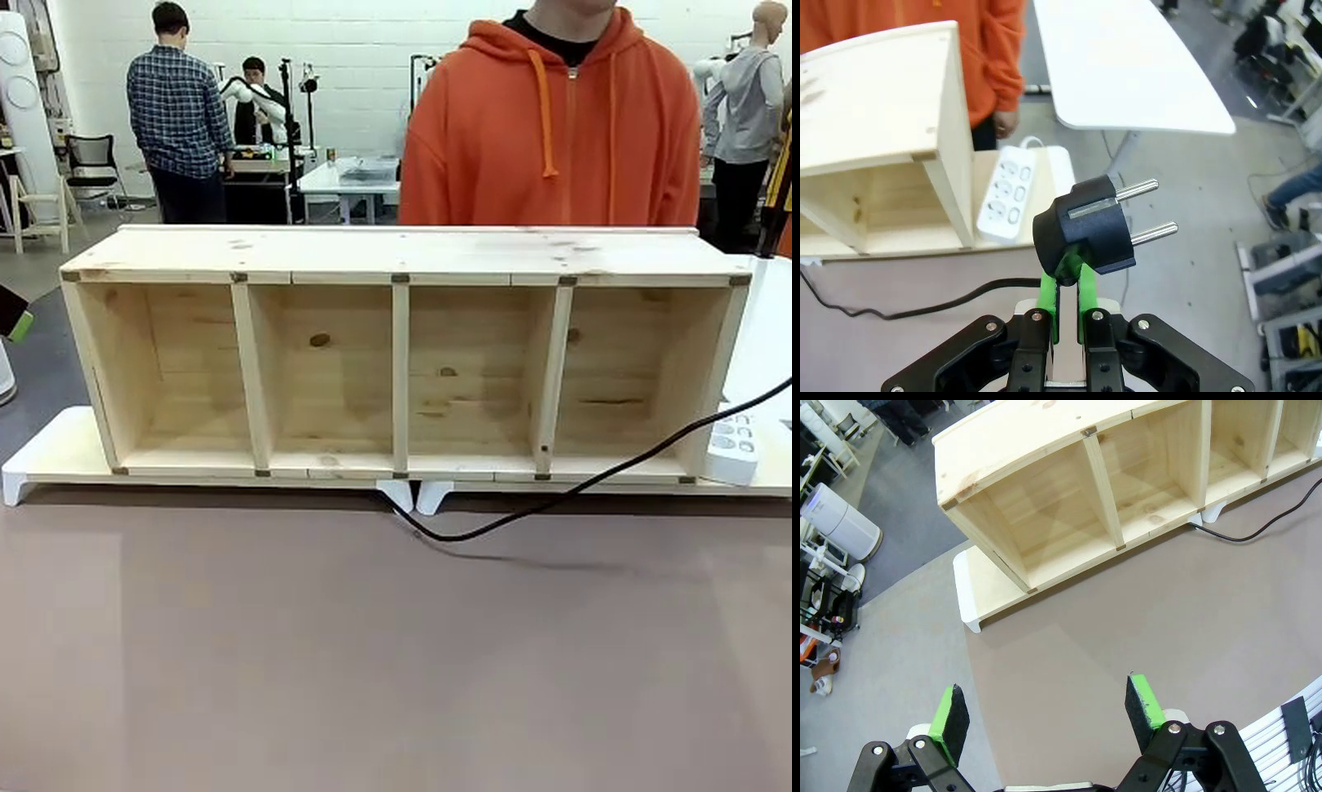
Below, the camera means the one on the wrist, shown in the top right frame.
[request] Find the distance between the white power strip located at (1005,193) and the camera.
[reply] 49.7 cm
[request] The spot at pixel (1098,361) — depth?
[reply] 8.0 cm
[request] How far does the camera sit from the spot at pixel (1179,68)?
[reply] 92.1 cm
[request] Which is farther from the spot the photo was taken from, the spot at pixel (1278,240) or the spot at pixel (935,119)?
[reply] The spot at pixel (1278,240)
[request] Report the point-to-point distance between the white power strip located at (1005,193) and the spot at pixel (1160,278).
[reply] 126.1 cm
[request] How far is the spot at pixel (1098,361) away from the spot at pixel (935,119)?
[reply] 23.4 cm
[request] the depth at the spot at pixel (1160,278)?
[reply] 150.3 cm
